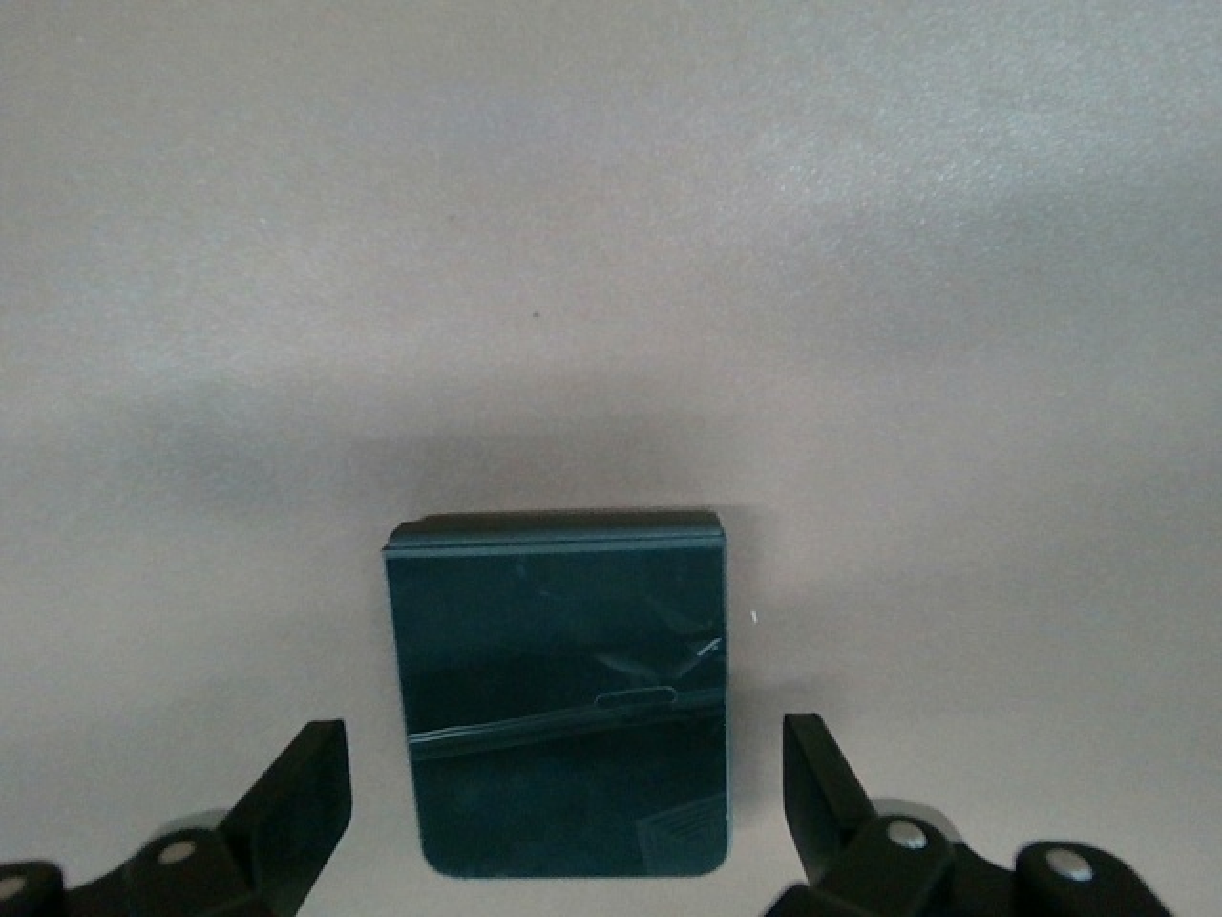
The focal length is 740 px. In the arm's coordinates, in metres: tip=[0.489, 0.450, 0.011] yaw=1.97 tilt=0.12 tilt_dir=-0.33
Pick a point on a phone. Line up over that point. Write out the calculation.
Phone: pixel (556, 694)
Going straight down, the gripper lands at: (566, 730)
Gap right in the picture ~ -0.001 m
Gap up in the picture ~ 0.012 m
Picture right, in the arm's axes = (cos(yaw), sin(yaw)) = (cos(1.97), sin(1.97)) = (-0.389, 0.921)
Picture up, in the arm's axes = (-sin(yaw), cos(yaw)) = (-0.921, -0.389)
Move = gap right * picture right + gap up * picture up = -0.001 * (-0.389, 0.921) + 0.012 * (-0.921, -0.389) = (-0.011, -0.006) m
Goal = tip + move = (0.489, 0.450) + (-0.011, -0.006) = (0.478, 0.444) m
Distance to move = sqrt((-0.011)**2 + (-0.006)**2) = 0.013 m
Already lined up (within 0.02 m)? 0.013 < 0.02, so yes
